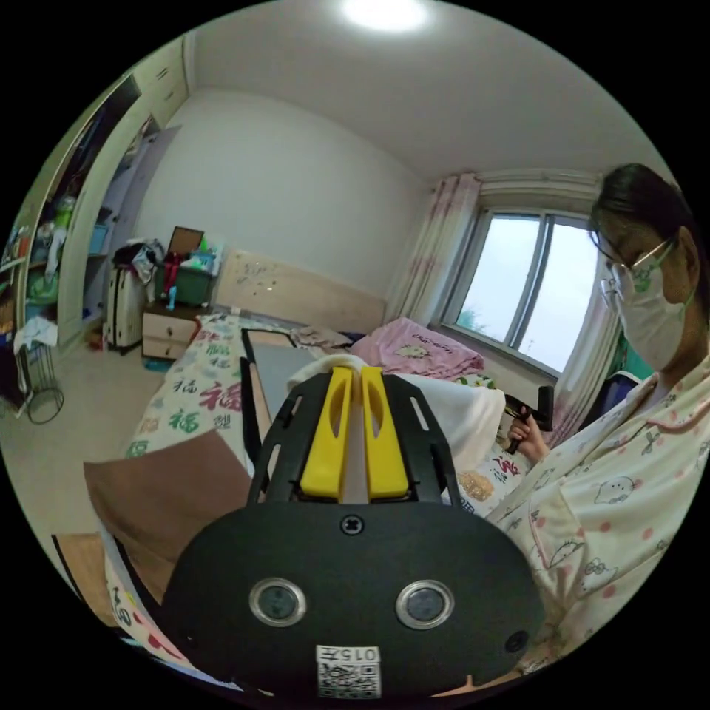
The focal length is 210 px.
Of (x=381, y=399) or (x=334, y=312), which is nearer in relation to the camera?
(x=381, y=399)

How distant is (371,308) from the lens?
2616 millimetres

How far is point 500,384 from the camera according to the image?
57.97 inches

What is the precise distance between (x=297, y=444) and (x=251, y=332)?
1681 millimetres

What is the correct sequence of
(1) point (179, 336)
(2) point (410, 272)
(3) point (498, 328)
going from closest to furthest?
(1) point (179, 336), (3) point (498, 328), (2) point (410, 272)

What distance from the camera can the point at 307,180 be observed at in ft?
5.335

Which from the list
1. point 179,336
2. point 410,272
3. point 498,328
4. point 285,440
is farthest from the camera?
point 410,272

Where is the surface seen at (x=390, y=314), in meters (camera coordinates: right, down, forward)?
(0.426, -0.588, 2.537)

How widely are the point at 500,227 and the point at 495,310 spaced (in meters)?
1.003

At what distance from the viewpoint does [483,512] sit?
1.897 feet

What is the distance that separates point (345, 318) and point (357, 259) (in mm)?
721

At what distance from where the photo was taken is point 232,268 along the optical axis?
1656 mm

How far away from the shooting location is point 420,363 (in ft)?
4.387

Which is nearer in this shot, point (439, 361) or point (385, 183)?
point (439, 361)

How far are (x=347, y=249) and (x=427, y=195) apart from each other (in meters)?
1.481

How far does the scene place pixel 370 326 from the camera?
106.37 inches

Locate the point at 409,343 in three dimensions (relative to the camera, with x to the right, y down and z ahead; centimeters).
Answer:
(40.9, -14.1, 158.0)

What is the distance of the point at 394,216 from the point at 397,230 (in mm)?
188

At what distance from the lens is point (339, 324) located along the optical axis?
2.469 m

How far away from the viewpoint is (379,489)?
61mm

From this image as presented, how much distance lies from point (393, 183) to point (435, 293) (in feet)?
5.115

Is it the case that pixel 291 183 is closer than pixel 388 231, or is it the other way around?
pixel 291 183

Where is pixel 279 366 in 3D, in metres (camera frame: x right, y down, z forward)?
(-0.451, 0.028, 1.164)
